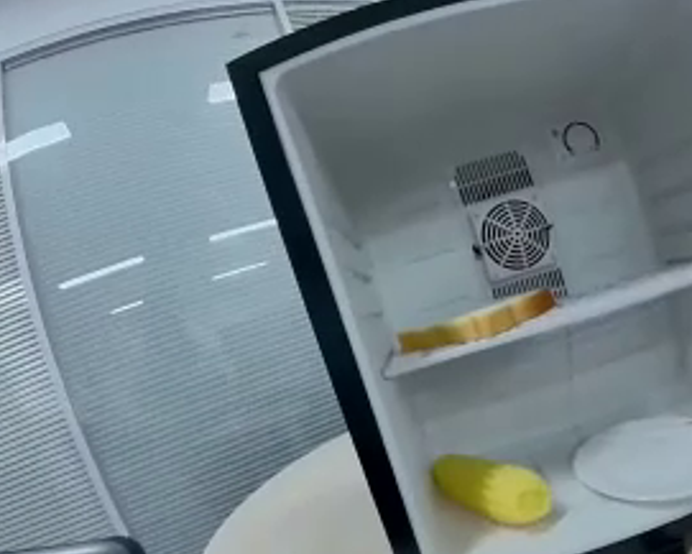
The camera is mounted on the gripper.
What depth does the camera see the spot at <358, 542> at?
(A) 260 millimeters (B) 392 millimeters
(B) 392 millimeters
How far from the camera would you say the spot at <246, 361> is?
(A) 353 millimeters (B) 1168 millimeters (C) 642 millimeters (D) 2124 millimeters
(B) 1168 millimeters
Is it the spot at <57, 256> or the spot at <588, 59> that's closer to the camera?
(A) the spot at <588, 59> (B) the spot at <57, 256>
(A) the spot at <588, 59>
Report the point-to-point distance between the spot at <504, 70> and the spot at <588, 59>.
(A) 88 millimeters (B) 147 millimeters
(A) 88 millimeters
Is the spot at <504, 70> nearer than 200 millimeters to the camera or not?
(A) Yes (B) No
(B) No
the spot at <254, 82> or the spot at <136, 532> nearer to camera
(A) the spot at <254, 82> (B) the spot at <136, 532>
(A) the spot at <254, 82>
